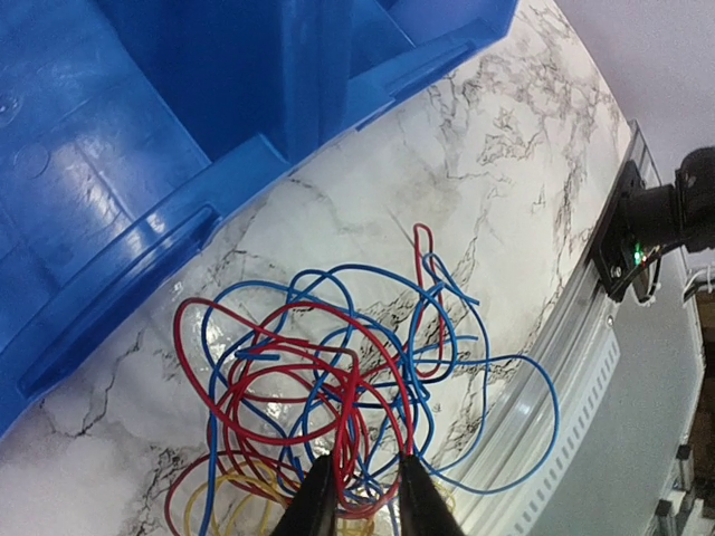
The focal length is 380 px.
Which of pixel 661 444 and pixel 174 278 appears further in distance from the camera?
pixel 661 444

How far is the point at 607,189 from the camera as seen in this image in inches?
12.80

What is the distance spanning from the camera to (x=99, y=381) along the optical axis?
12.0cm

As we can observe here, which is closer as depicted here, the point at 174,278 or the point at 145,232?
the point at 145,232

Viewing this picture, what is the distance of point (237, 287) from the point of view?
0.150 metres

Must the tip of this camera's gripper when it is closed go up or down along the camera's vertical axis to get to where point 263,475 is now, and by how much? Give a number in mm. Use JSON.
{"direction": "down", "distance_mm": 32}

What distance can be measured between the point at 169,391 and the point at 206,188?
0.285 ft

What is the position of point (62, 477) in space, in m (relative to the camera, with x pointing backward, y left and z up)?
(-0.105, 0.124, -0.083)

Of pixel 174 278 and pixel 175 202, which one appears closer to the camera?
pixel 175 202

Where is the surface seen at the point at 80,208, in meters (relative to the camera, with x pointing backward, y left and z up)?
(-0.119, 0.113, 0.027)

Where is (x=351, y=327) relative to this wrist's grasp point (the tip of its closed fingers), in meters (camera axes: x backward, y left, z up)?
(-0.076, 0.007, 0.030)

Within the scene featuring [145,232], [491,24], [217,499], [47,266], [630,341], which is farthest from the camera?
[630,341]

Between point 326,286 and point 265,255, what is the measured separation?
1.24 inches

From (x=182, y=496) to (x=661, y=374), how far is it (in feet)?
1.790

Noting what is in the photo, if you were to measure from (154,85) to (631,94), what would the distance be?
1.904 feet

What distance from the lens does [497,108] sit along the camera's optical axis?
0.247 m

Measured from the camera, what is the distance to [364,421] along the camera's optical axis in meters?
0.173

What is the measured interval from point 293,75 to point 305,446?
0.476 feet

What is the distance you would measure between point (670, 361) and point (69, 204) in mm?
652

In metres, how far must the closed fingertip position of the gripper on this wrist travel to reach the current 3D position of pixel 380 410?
0.086

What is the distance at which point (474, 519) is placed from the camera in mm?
205

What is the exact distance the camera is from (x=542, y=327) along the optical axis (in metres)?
0.246

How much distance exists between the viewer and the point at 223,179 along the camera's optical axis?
99mm

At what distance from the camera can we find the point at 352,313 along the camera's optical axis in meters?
0.172

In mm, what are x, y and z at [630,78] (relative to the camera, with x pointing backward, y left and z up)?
(-393, -379, 280)

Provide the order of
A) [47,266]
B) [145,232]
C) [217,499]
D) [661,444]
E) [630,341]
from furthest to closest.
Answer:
[661,444] → [630,341] → [217,499] → [47,266] → [145,232]

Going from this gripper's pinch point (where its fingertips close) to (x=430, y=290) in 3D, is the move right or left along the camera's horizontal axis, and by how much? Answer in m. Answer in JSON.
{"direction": "right", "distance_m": 0.034}
